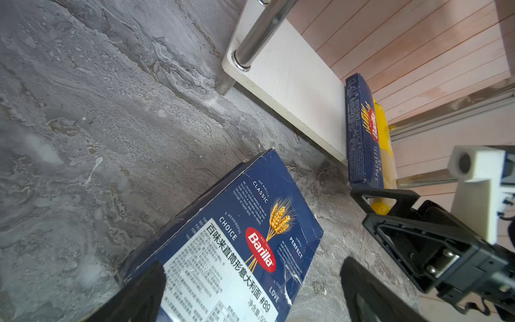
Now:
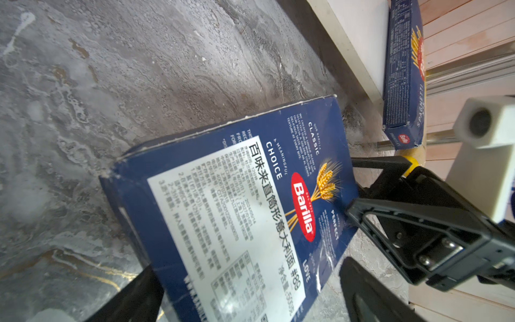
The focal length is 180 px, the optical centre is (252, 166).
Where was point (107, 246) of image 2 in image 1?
hidden
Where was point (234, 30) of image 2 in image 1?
[222, 131]
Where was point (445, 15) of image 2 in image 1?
[399, 78]
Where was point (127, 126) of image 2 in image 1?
[149, 213]
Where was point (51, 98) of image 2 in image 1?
[107, 204]
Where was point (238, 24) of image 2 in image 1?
[225, 126]
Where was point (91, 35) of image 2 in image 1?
[131, 160]
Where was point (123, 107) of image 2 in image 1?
[147, 201]
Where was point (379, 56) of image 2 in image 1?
[339, 126]
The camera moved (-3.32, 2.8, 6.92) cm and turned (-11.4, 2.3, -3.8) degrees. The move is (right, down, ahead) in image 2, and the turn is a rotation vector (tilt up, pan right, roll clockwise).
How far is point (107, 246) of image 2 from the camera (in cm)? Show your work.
Match in image 1: hidden, so can't triangulate
Depth: about 12.1 cm
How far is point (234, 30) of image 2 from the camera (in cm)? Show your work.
Match in image 1: (222, 131)
Lens distortion: small, but non-square pixels can throw off triangulation
Depth: about 19.4 cm
